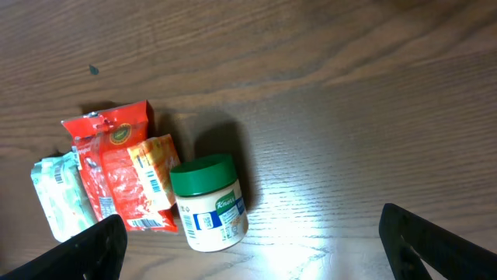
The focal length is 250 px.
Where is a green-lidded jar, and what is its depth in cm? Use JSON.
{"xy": [204, 178], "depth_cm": 23.2}
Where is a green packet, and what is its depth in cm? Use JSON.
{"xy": [56, 178], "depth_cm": 33.6}
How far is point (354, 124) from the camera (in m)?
0.244
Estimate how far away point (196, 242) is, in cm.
24.1
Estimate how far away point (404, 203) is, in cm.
24.6
